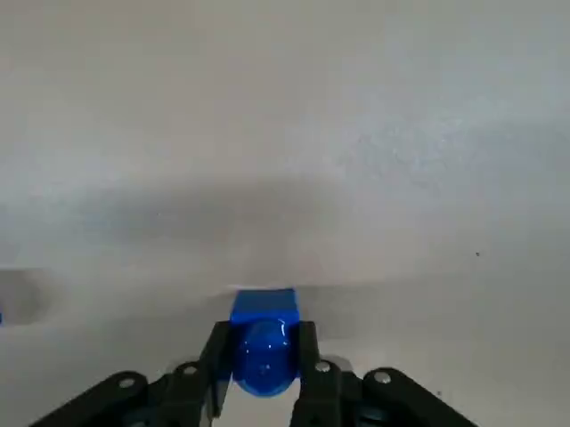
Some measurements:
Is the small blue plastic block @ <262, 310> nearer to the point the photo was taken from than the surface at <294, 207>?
Yes

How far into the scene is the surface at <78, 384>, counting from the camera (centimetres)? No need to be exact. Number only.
19

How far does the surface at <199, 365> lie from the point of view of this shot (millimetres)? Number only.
111

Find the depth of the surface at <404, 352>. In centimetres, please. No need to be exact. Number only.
19

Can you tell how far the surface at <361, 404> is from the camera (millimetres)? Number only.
98

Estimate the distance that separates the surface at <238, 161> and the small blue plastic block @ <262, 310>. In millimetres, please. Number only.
77

